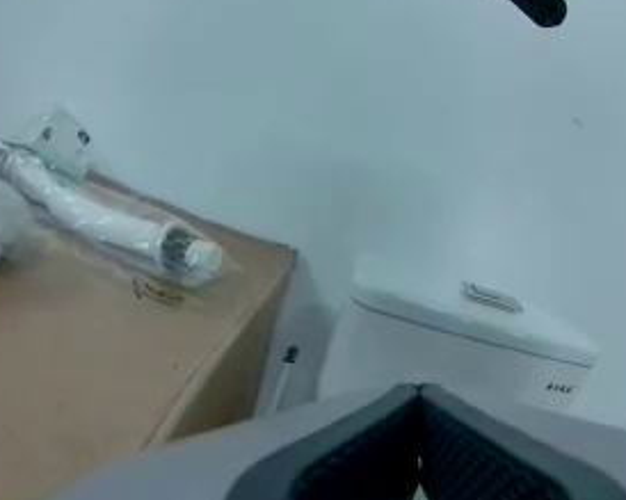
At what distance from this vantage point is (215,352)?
1.039 ft

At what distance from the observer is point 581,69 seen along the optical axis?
1.390 ft

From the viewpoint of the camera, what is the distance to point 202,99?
557mm

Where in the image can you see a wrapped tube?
(110, 218)

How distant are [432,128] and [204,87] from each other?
0.39 metres

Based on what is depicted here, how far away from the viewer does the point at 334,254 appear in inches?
23.15

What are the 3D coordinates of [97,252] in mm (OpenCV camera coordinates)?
(-269, 6, 420)

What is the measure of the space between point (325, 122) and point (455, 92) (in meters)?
0.22

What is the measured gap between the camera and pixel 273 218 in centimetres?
58.9

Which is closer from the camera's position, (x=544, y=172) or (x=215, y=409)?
(x=215, y=409)

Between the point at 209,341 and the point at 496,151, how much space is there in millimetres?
495

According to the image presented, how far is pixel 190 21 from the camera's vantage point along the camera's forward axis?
0.53m

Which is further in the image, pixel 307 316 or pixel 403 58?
pixel 307 316

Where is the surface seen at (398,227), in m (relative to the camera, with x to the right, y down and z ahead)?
(0.140, -0.037, 0.557)

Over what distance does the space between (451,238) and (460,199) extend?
0.07 metres

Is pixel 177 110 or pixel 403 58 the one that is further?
pixel 177 110

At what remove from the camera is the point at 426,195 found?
0.53m

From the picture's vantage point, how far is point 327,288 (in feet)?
1.99
